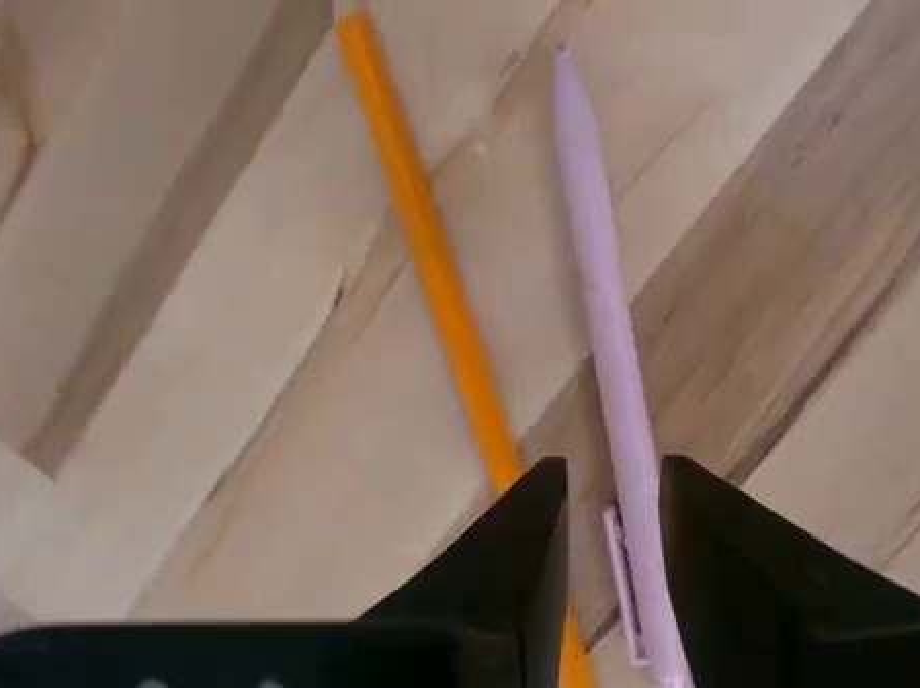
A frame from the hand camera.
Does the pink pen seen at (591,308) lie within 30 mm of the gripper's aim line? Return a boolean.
True
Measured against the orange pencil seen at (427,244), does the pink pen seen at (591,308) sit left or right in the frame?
Right.
